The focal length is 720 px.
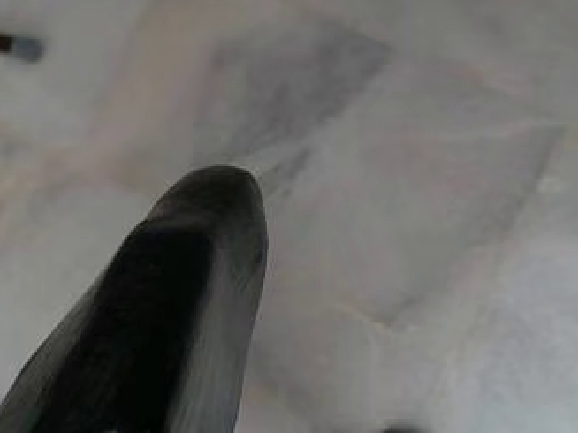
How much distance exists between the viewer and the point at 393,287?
658 millimetres

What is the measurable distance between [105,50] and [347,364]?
1.401ft

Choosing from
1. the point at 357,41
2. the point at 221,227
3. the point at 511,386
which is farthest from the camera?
the point at 357,41

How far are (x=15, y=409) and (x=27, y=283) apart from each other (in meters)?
0.716

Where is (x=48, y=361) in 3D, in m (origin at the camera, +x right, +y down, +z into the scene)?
(-0.021, 0.013, 0.066)

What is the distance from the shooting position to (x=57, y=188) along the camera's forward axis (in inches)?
29.76

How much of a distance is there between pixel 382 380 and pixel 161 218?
593 millimetres

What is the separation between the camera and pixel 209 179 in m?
0.094

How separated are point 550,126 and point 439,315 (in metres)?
0.207

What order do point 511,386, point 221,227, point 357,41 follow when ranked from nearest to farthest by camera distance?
point 221,227
point 511,386
point 357,41

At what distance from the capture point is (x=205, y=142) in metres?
0.727

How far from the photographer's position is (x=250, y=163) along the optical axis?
710mm

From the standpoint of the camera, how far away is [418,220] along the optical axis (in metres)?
0.665

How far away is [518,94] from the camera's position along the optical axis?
0.667 m

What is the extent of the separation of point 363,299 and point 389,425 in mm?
110

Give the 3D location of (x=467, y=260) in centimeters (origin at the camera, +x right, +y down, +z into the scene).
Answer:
(16.5, 4.0, 64.9)

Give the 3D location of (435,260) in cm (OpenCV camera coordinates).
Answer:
(13.6, 4.0, 65.5)

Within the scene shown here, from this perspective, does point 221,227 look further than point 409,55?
No

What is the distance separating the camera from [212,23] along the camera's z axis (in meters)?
0.764

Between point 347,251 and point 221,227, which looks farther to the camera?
point 347,251

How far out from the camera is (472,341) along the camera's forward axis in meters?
0.636

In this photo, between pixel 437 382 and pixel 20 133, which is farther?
pixel 20 133

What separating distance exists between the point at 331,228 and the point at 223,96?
183 millimetres
